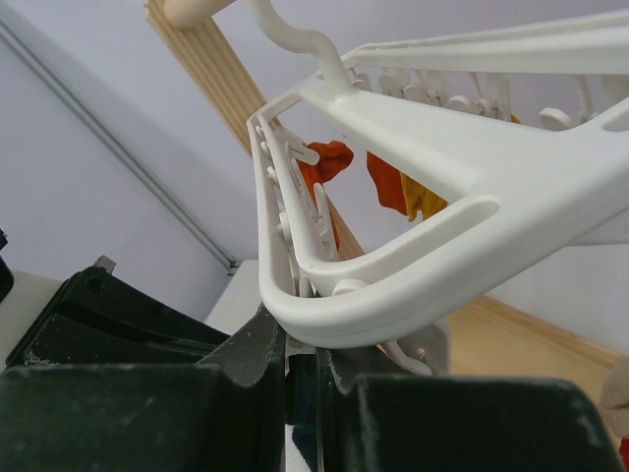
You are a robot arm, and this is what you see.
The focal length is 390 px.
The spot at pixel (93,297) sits 18.1cm from the camera.
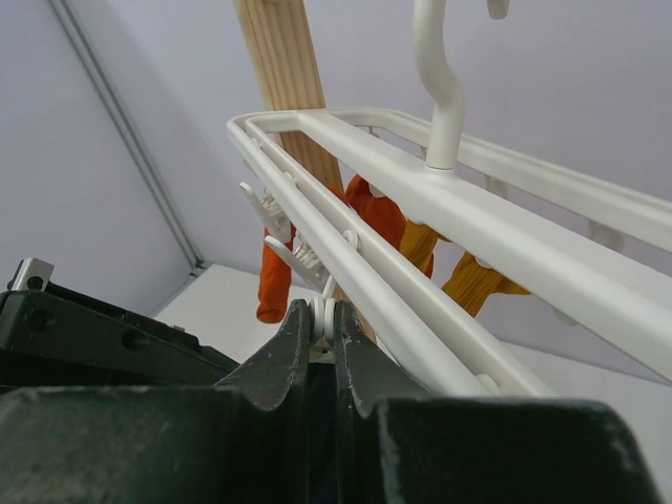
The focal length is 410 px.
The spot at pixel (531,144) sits 46.5cm from the camera.
